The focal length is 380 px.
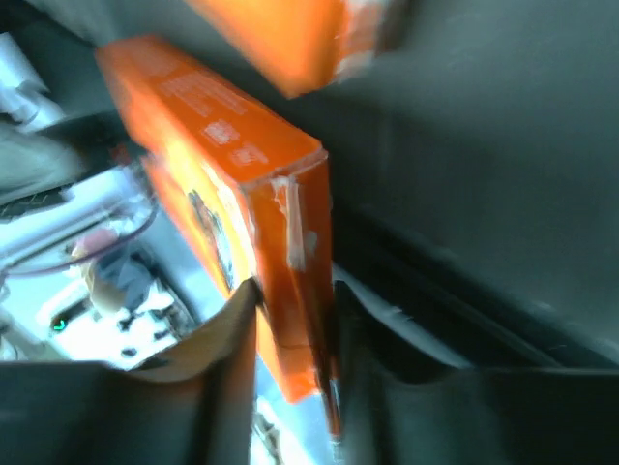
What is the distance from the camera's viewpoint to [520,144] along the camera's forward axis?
77mm

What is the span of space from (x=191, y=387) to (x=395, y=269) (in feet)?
0.348

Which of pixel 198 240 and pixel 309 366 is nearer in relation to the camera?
pixel 309 366

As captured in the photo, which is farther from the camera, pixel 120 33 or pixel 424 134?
pixel 120 33

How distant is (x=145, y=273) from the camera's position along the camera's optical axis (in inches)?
30.22

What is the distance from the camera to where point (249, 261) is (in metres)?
0.114

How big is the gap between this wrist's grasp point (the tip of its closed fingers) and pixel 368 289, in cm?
3.1

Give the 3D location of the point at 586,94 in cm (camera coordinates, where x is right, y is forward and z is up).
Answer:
(4.7, 6.3, 2.4)

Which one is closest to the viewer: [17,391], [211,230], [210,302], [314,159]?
[17,391]

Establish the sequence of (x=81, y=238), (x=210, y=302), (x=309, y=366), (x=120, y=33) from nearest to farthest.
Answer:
(x=309, y=366) < (x=120, y=33) < (x=210, y=302) < (x=81, y=238)

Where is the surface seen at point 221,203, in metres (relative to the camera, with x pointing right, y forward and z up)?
(-0.026, 0.114, 0.010)

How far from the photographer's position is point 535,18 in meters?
0.063

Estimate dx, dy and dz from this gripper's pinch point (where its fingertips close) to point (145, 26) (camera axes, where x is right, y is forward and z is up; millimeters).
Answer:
(-86, 55, 134)

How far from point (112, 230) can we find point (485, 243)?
833 mm

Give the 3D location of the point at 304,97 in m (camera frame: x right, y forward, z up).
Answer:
(-0.002, 0.126, 0.046)

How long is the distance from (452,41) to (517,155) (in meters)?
0.027

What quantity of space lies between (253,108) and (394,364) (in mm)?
91

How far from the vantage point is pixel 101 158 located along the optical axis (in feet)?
1.273

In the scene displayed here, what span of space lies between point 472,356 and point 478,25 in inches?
4.05

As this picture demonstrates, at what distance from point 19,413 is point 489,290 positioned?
0.107 m

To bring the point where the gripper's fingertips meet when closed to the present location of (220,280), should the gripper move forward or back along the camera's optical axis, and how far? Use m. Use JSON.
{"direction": "forward", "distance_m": 0.042}

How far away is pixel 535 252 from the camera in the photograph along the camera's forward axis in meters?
0.087

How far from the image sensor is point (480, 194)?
0.091 m

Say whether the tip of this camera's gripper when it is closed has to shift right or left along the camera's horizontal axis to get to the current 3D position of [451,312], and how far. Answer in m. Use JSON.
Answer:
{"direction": "right", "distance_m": 0.052}

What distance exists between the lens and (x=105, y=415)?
0.031m

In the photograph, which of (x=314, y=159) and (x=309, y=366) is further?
(x=309, y=366)

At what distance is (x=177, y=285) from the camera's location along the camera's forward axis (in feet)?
2.304
